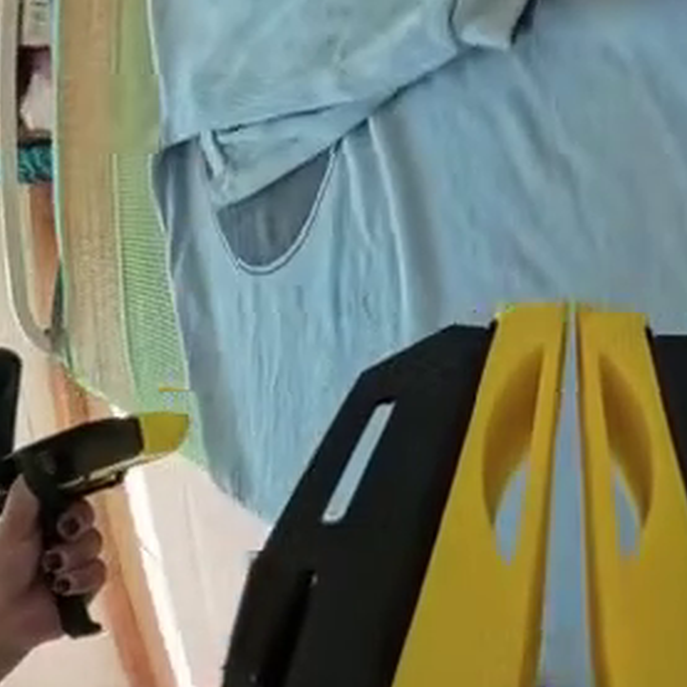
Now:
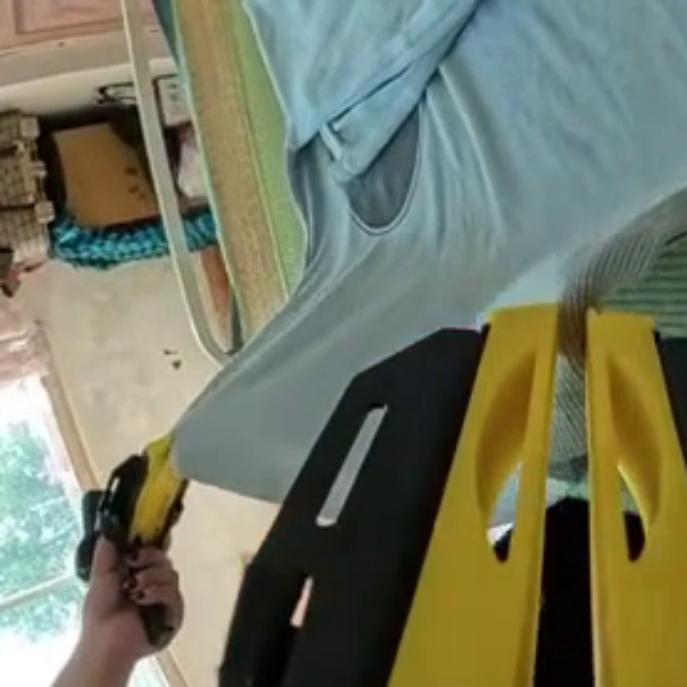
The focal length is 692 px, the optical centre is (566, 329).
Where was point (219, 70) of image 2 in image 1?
[95, 18]
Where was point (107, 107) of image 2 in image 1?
out of view
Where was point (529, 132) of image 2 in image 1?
[470, 235]
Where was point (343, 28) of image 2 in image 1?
[256, 32]
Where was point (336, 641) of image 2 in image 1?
on the gripper
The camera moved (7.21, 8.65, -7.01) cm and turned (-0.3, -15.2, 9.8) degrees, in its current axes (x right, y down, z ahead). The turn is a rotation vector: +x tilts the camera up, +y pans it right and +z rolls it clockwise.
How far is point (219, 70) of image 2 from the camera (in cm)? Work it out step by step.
Same point in image 1: (95, 18)
Lens distortion: too large to triangulate
Depth by eye ~ 100.0 cm
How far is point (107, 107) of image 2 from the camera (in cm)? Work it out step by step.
Same point in image 1: out of view, so can't triangulate
Depth by eye ~ 221.4 cm
